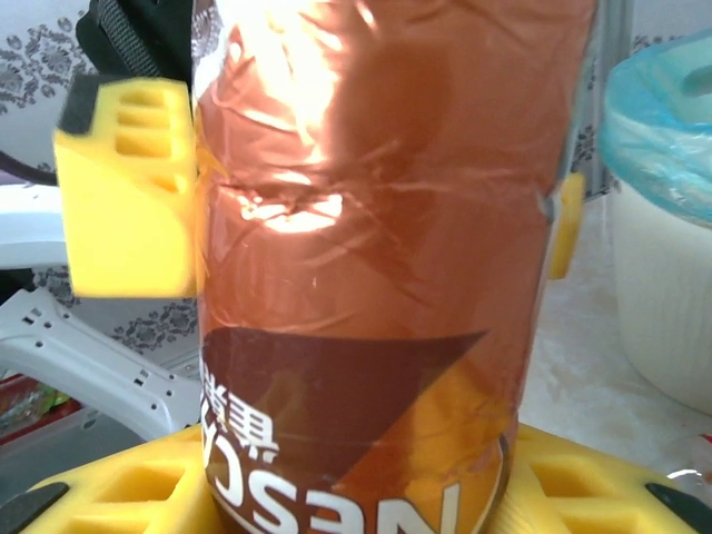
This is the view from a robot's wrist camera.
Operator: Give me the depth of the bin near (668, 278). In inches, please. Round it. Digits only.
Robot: 15
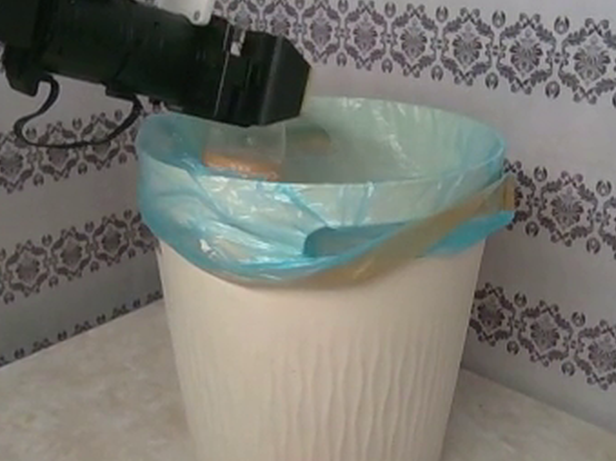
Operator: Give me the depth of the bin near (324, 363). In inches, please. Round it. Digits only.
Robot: 19
